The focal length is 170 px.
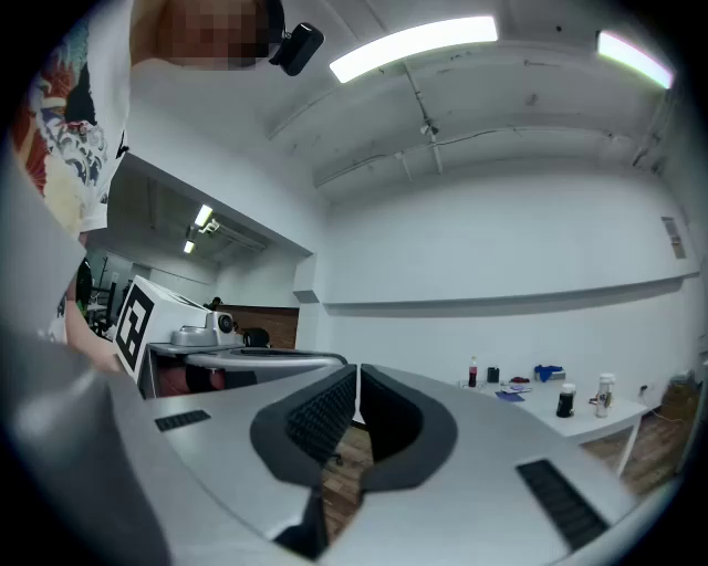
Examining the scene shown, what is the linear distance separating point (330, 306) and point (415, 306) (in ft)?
3.50

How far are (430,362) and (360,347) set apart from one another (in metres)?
0.77

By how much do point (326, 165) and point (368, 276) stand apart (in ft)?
5.26

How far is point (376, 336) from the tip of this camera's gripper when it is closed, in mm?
1743

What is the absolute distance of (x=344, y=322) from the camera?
78.89 inches

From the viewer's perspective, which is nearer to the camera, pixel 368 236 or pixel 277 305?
pixel 368 236

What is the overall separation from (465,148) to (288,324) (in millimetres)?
3374

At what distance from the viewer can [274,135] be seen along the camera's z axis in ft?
4.70

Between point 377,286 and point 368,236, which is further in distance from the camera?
point 368,236

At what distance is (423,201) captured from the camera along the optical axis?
67.41 inches

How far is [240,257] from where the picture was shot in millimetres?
4049

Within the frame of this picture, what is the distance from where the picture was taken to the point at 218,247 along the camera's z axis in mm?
3910

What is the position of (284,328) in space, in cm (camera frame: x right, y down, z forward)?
(-120.4, 75.6, 257.3)

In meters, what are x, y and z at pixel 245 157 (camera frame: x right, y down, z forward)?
(-1.141, -1.264, 1.267)

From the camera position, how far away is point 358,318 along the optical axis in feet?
6.29

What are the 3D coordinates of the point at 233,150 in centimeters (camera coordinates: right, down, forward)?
(-121.4, -129.0, 116.1)

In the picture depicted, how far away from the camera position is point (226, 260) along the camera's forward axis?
4.76 m

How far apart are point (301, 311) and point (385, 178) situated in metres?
2.07

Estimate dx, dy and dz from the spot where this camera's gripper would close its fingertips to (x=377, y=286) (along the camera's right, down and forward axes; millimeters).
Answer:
(209, -11, 1630)

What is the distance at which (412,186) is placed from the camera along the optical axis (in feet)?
6.02

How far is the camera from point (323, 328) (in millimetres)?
2027

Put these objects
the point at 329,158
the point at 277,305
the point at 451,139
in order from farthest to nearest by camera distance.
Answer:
the point at 277,305
the point at 329,158
the point at 451,139

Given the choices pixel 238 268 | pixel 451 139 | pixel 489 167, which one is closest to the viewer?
pixel 451 139

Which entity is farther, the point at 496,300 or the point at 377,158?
the point at 377,158

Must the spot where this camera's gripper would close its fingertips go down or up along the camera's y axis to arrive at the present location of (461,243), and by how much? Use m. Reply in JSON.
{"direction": "up", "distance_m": 0.419}

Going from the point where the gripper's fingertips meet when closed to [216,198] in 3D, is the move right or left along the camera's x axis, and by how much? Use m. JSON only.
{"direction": "left", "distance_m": 1.211}

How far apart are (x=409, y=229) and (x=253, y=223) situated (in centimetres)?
162.2
